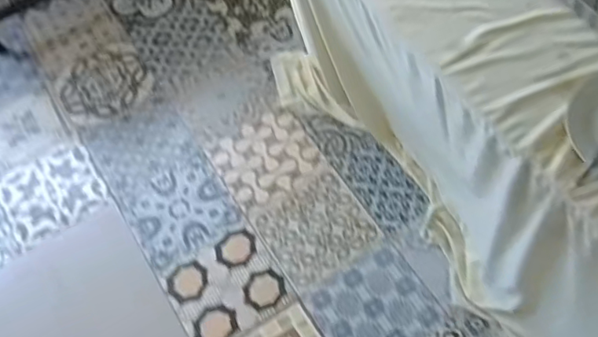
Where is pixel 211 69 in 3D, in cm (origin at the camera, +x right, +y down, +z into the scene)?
(-28.7, -33.6, 206.9)

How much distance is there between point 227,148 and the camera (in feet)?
6.14

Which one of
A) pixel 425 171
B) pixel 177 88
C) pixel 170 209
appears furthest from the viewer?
pixel 177 88

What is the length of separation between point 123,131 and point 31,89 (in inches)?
17.28

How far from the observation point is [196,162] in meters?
1.86

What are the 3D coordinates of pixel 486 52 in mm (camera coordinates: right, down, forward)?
(331, -202, 961)

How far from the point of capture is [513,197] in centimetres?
99.1

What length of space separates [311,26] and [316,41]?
5.9cm

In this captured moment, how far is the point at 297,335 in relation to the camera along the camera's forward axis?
1.50 meters

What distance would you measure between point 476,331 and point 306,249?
53.3 centimetres

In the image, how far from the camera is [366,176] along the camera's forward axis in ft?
5.60

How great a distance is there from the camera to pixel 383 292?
1.52 m

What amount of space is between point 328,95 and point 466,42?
887 millimetres

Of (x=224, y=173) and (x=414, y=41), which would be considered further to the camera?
(x=224, y=173)

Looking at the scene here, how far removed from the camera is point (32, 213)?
6.239ft

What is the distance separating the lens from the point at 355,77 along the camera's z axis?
1.56 metres

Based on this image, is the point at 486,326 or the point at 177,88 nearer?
the point at 486,326

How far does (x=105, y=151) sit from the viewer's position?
1.97m

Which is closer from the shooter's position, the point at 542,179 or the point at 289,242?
the point at 542,179

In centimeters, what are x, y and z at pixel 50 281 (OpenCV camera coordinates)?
(-70.7, 33.6, 175.6)

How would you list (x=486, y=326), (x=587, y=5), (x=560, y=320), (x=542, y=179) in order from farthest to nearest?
1. (x=486, y=326)
2. (x=560, y=320)
3. (x=587, y=5)
4. (x=542, y=179)

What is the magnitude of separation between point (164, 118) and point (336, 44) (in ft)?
2.41

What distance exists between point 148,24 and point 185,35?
6.33 inches
